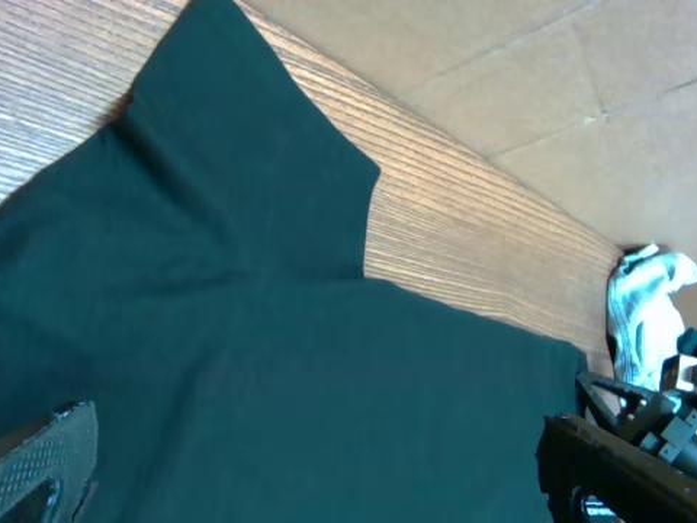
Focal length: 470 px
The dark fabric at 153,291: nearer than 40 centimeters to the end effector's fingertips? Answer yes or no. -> Yes
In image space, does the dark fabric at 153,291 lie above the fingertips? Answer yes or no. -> Yes
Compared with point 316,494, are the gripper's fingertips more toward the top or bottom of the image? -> Top
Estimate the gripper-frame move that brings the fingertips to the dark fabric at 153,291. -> Left 7.8 centimeters / down 3.7 centimeters / forward 12.1 centimeters
